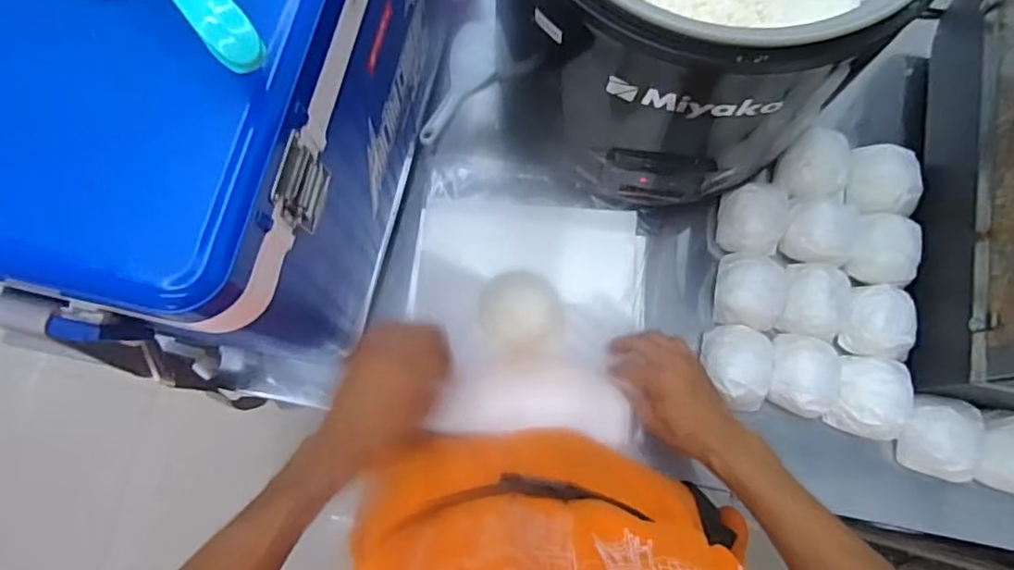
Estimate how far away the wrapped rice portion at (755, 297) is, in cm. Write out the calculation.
Endpoints: (759, 254), (759, 331)
Physical size ≈ 8.8 cm
Apparent size = 331 - 254 = 77 px
Focal length ≈ 630 px
Distance from the camera = focal length × physical size / apparent size = 630 × 8.8 / 77 = 72.0 cm
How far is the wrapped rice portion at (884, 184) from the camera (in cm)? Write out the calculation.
Endpoints: (845, 188), (924, 188)
Physical size ≈ 9.3 cm
Apparent size = 924 - 845 = 79 px
Distance from the camera = focal length × physical size / apparent size = 630 × 9.3 / 79 = 74.2 cm
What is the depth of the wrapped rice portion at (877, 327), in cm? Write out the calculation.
Endpoints: (840, 325), (917, 325)
Physical size ≈ 8.7 cm
Apparent size = 917 - 840 = 77 px
Distance from the camera = focal length × physical size / apparent size = 630 × 8.7 / 77 = 71.2 cm
